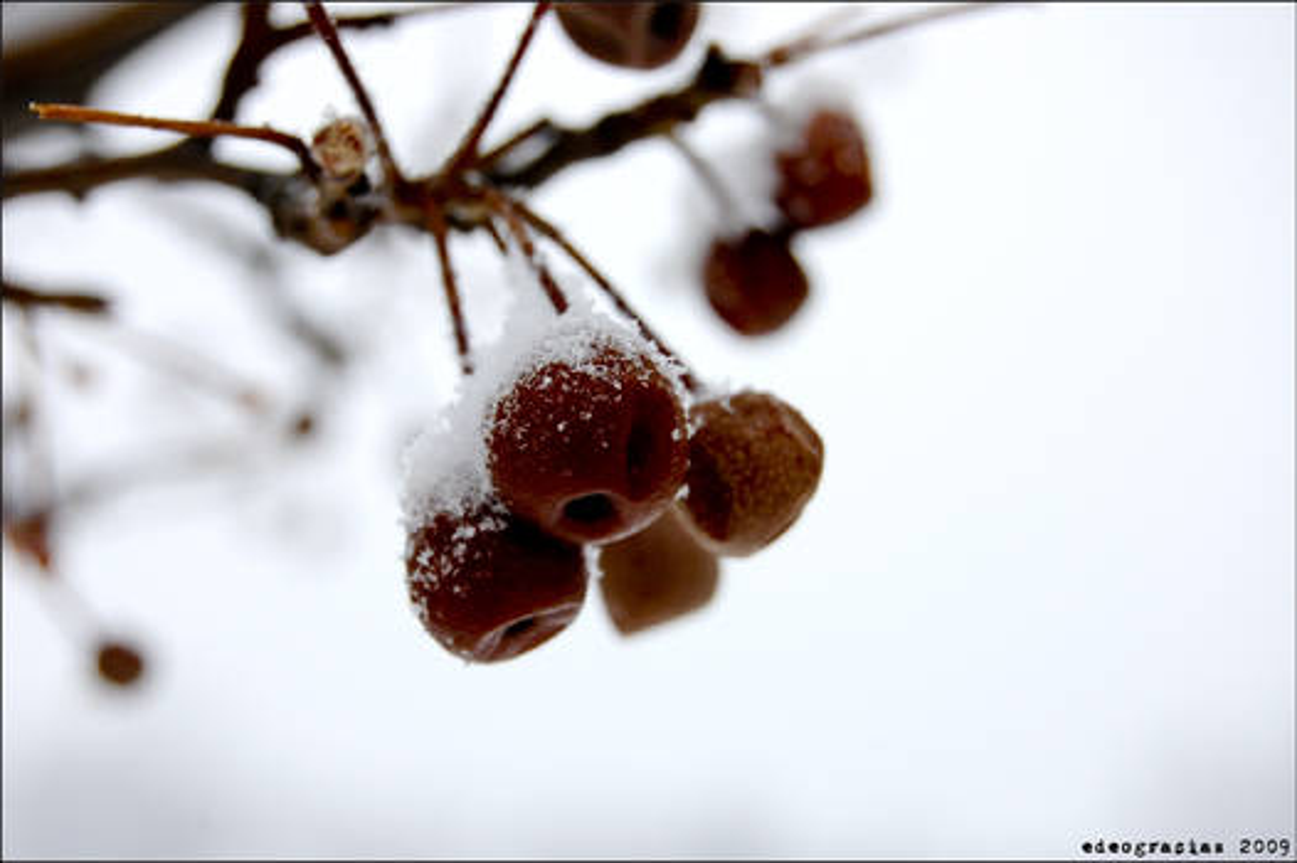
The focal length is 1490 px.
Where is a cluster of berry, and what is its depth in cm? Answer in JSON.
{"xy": [605, 496], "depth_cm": 7.7}
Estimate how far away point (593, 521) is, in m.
0.08
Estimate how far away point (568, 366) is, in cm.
7.7
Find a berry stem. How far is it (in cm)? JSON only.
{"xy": [181, 129], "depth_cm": 7.6}
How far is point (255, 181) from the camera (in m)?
0.10
